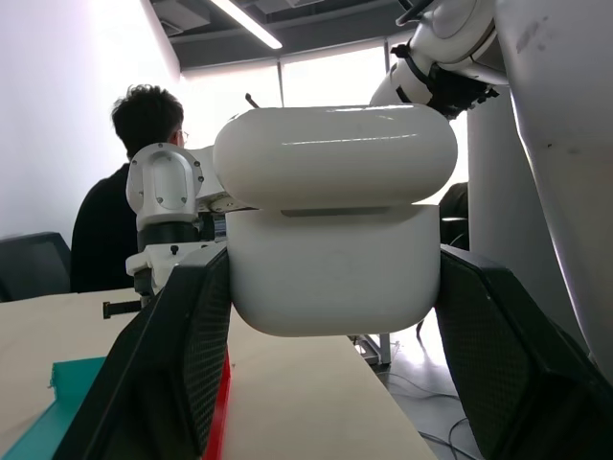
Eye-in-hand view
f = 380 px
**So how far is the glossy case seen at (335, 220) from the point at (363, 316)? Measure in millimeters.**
23

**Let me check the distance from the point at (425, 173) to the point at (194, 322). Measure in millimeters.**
52

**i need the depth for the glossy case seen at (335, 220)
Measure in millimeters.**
83

